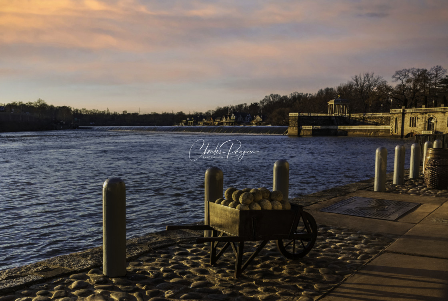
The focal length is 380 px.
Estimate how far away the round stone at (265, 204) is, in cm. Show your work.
Opposite edges: (258, 204), (271, 204)
Real span ~ 14.2 cm
Span in the image = 271 - 258 = 13 px
Distance = focal length * real span / span in the image = 380 * 14.2 / 13 = 415.1 cm
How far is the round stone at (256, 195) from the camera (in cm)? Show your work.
Opposite edges: (251, 188), (258, 202)
Real span ~ 16.8 cm
Span in the image = sqrt((258 - 251)**2 + (202 - 188)**2) = 16 px
Distance = focal length * real span / span in the image = 380 * 16.8 / 16 = 399.0 cm
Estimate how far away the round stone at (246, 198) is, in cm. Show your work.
Opposite edges: (239, 198), (253, 198)
Real span ~ 16.3 cm
Span in the image = 253 - 239 = 14 px
Distance = focal length * real span / span in the image = 380 * 16.3 / 14 = 442.4 cm
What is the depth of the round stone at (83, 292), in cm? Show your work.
Opposite edges: (73, 292), (93, 292)
Real span ~ 21.1 cm
Span in the image = 93 - 73 = 20 px
Distance = focal length * real span / span in the image = 380 * 21.1 / 20 = 400.9 cm
